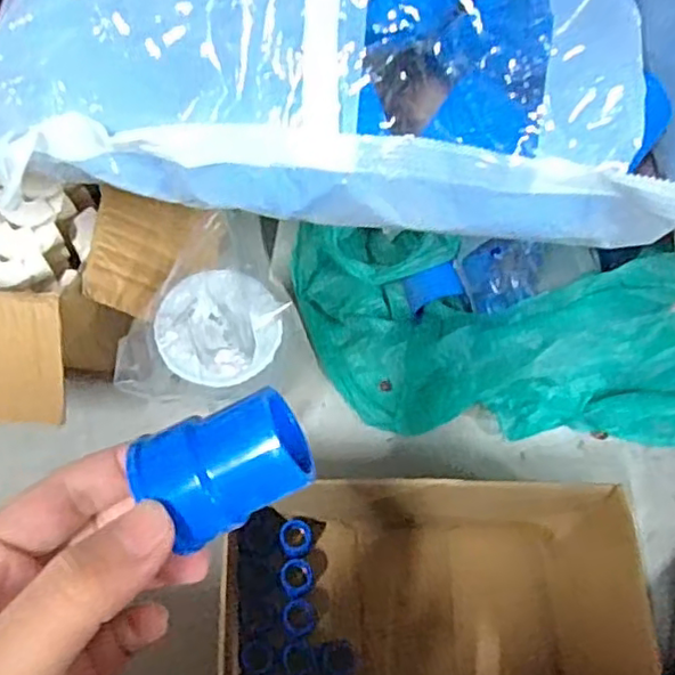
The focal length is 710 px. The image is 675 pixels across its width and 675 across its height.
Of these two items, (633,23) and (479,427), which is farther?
(479,427)

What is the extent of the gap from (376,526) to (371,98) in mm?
415

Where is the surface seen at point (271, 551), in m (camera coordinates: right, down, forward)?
(-0.059, 0.188, 0.593)

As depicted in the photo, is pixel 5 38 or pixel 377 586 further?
pixel 377 586

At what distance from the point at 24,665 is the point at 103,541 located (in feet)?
0.094

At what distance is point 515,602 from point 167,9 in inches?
20.50

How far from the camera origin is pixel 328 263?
704mm

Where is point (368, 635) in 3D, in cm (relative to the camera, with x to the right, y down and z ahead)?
(2.5, 26.2, 59.2)

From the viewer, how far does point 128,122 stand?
30.1cm

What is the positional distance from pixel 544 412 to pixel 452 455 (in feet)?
0.320

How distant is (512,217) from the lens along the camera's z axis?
1.107 feet

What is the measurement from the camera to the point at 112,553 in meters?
0.143

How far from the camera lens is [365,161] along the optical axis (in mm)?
319

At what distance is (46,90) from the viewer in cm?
29.4

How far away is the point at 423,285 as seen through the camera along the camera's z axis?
0.709m

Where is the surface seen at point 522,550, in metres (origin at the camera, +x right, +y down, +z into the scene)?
(0.160, 0.191, 0.616)

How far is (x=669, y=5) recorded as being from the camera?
37.0 cm

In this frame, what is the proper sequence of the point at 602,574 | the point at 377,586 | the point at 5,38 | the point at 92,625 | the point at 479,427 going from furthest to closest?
1. the point at 479,427
2. the point at 377,586
3. the point at 602,574
4. the point at 5,38
5. the point at 92,625

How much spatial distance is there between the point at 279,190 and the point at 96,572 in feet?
0.737

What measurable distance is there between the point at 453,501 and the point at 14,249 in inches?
17.49

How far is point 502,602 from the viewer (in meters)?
0.601

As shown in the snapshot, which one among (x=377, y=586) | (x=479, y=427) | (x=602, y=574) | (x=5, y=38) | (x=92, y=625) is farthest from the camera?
(x=479, y=427)

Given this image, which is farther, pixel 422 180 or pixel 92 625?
pixel 422 180
